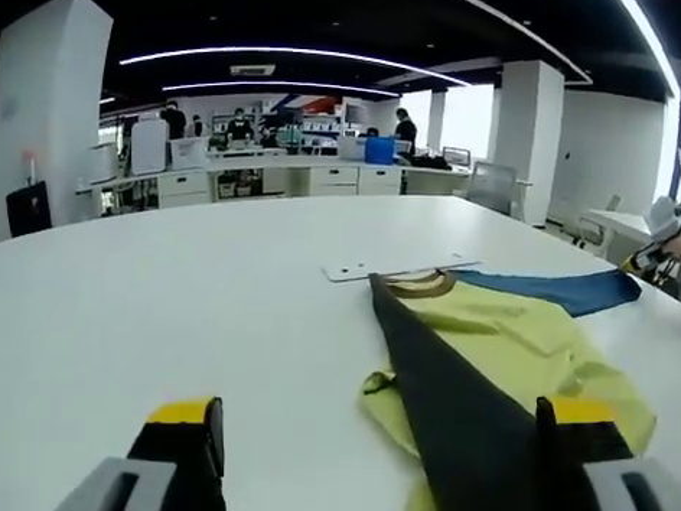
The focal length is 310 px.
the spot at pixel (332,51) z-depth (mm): 4090
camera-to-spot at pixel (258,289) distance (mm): 406
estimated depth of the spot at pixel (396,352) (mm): 273
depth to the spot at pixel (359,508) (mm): 141
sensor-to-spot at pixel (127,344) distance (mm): 272
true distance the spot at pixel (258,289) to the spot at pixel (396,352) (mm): 216
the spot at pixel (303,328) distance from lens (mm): 329
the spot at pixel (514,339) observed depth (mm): 296
